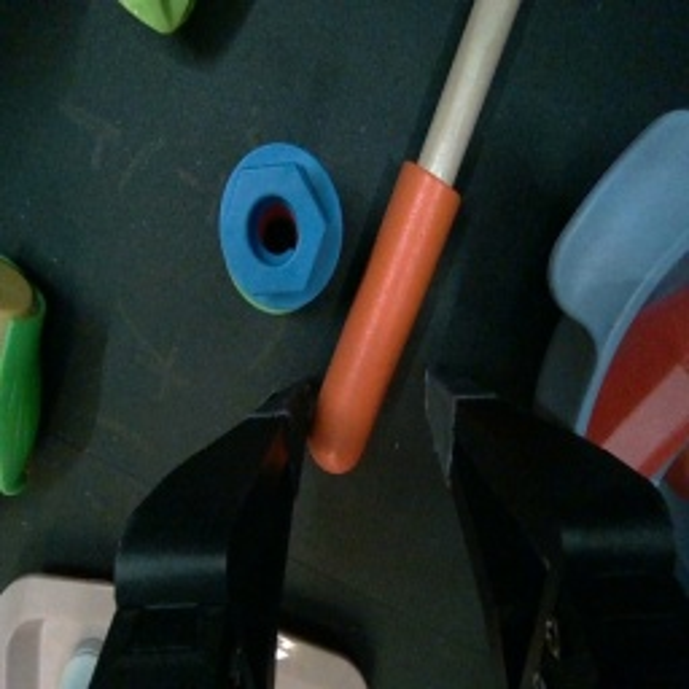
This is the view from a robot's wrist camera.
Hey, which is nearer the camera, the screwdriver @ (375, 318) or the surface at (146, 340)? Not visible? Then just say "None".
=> screwdriver @ (375, 318)
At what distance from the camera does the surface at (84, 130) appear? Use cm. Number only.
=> 14.9
